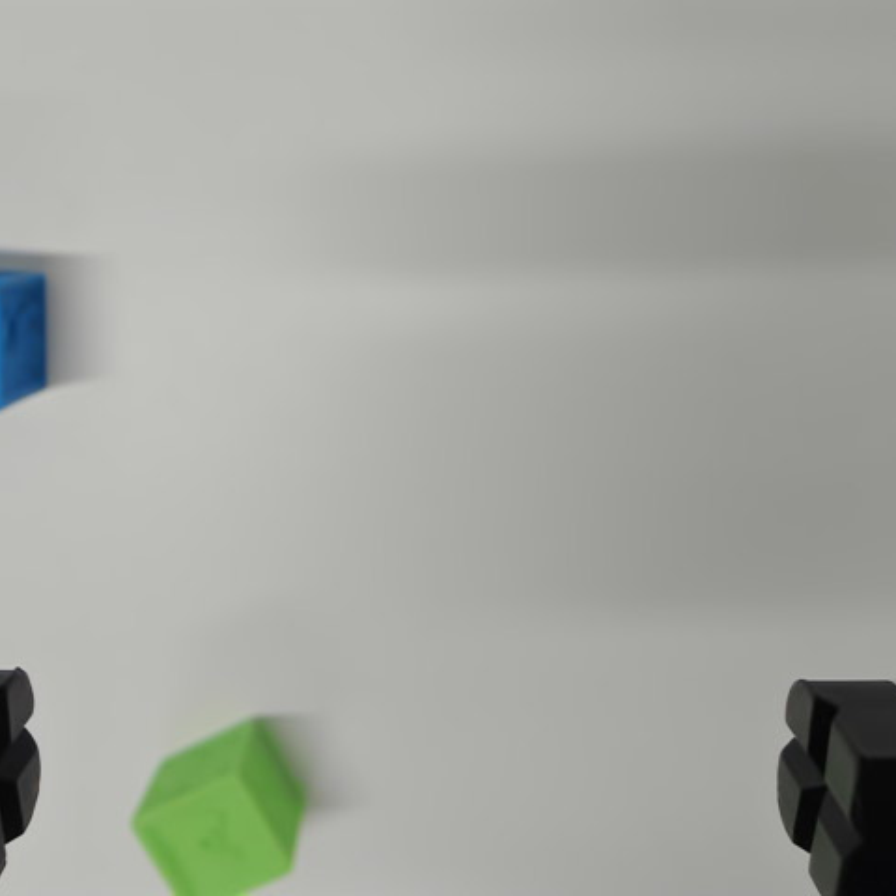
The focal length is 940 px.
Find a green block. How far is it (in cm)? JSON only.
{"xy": [217, 820], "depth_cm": 42.2}
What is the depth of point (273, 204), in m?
0.42
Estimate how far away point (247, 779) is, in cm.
42.7
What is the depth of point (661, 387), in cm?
43.3
